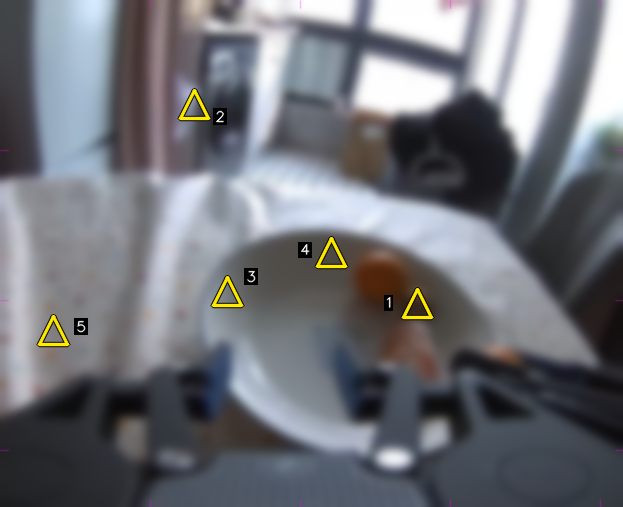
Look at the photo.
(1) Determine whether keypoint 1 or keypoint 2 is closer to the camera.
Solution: Keypoint 1.
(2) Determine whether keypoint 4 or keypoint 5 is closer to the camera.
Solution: Keypoint 5.
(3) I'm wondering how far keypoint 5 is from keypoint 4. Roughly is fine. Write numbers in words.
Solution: Two hundred twenty-seven millimetres.
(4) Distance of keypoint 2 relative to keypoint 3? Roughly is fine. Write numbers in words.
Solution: One thousand three hundred ninety millimetres.
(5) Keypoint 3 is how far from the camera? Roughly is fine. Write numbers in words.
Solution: Two hundred forty-seven millimetres.
